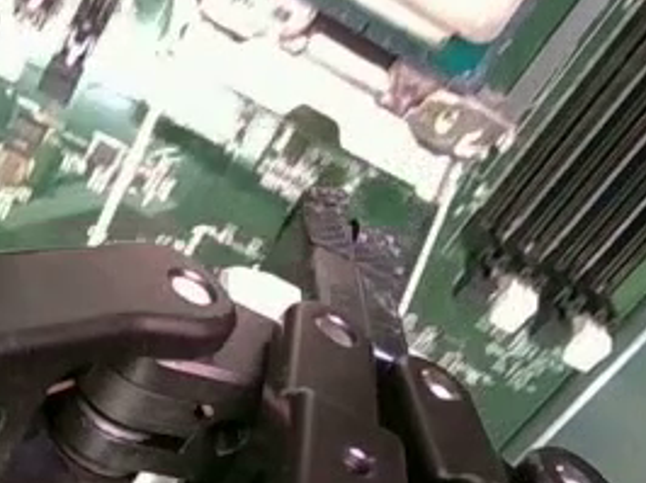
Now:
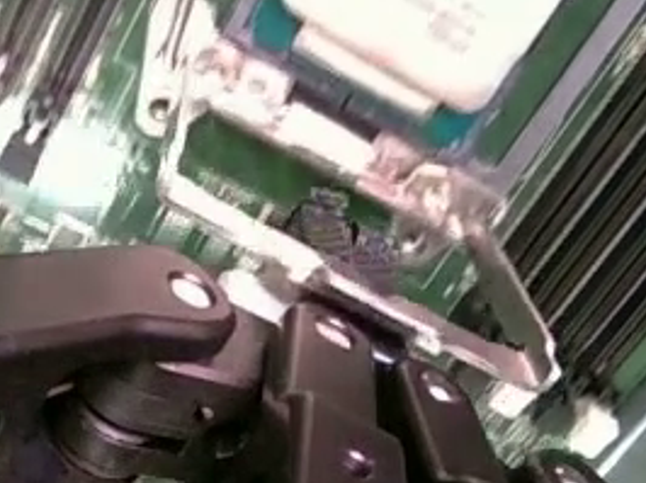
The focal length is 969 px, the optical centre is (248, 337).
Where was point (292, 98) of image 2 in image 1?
[314, 27]
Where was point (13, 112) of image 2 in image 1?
[54, 36]
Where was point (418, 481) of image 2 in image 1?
on the gripper
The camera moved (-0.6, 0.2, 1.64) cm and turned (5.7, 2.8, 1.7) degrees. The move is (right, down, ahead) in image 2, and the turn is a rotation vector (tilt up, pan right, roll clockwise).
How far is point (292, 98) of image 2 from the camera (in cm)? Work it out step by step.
Same point in image 1: (314, 27)
Lens distortion: small
Corrected for the turn = (314, 27) rotated by (-5.7, -2.8, -1.7) degrees = (258, 130)
Shift in x = 258 - 292 = -34 px
Pixels from centre = 258 - 248 = 10 px
Depth = (focal length × move right - pixels from centre × move ahead) / shift = (969 × (-0.6) - 10 × 1.64) / (-34) = (-581.4 - 16.4) / (-34) = -597.8 / (-34) = 17.6 cm
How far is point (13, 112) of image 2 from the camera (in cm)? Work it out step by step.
Same point in image 1: (54, 36)
Lens distortion: small
Corrected for the turn = (54, 36) rotated by (-5.7, -2.8, -1.7) degrees = (2, 143)
Shift in y = 143 - 112 = 31 px
Pixels from centre = 143 - 337 = -194 px
Depth = (focal length × move down - pixels from centre × move ahead) / shift = (969 × 0.2 - (-194) × 1.64) / 31 = (193.8 - (-318.16)) / 31 = 511.96 / 31 = 16.5 cm
